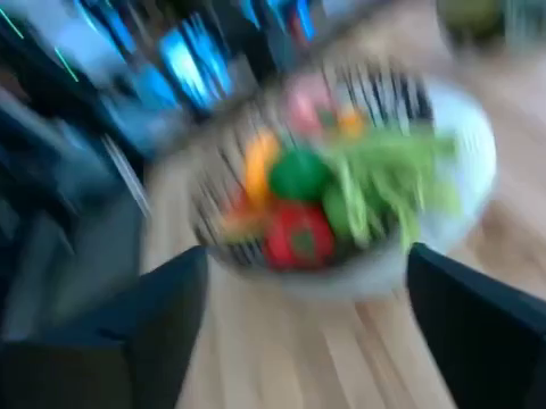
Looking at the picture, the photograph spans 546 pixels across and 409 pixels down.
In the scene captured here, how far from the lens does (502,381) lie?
6.8 centimetres

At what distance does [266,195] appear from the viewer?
1.579 feet

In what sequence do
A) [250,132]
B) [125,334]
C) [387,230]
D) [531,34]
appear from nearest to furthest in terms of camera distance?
[125,334]
[387,230]
[531,34]
[250,132]

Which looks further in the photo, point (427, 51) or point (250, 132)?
point (250, 132)

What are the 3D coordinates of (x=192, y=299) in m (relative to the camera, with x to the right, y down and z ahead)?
(-0.020, 0.023, 0.091)

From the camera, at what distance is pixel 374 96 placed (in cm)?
51.6

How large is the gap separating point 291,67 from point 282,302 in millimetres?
590

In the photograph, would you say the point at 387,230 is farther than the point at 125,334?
Yes

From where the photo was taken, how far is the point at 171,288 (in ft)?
0.257

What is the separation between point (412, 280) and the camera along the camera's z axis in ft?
0.333

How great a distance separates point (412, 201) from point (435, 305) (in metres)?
0.261

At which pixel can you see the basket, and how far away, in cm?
[229, 248], 47.8 cm

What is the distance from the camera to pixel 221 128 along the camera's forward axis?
0.868 m

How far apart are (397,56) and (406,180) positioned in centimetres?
44.3

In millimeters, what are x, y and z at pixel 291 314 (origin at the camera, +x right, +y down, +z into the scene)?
(23, 136, 460)

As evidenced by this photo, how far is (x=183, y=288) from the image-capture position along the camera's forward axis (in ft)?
0.278

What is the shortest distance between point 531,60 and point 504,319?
596mm

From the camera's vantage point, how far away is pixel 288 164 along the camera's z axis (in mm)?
425
